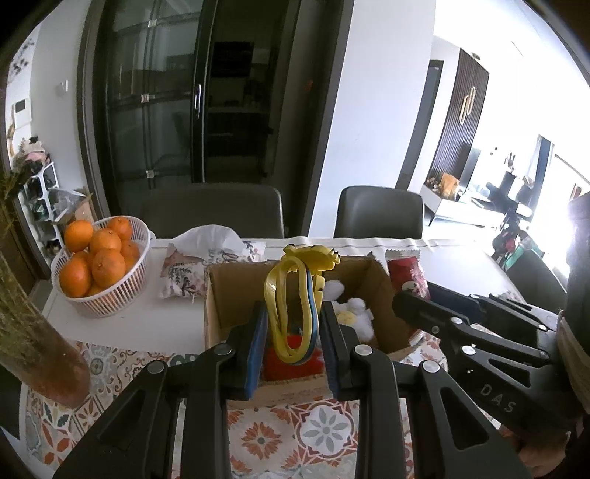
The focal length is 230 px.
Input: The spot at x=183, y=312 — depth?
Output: 36.8 centimetres
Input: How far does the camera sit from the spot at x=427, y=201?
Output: 237.1 centimetres
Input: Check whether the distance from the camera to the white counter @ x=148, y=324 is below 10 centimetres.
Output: no
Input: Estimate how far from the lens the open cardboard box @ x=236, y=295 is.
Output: 30.2 centimetres
